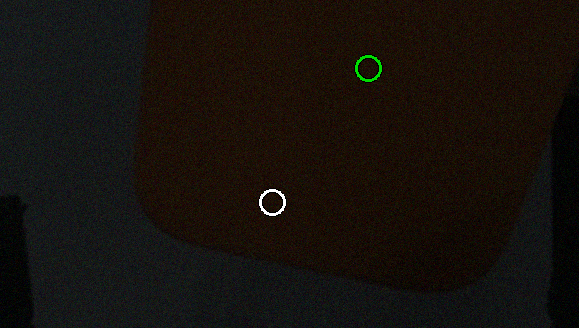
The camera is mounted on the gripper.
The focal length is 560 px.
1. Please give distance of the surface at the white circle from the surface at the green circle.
2.8 cm.
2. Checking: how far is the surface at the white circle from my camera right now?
10.0 cm.
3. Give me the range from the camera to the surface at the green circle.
9.3 cm.
